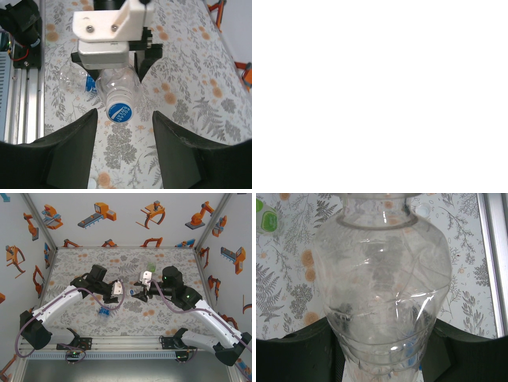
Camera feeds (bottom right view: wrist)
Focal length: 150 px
**Question:** For my lab report, what is the width of the loose cap seen at (423, 209)? Tell me briefly.
**Answer:** About 2.9 centimetres.

**Question:** How much distance separates the camera from the loose cap seen at (423, 209)? Tell me briefly.
**Answer:** It's about 30.8 centimetres away.

**Question:** How far is the loose cap seen at (423, 209) away from the plain colourless bottle seen at (382, 283)? Tell me briefly.
**Answer:** My estimate is 17.1 centimetres.

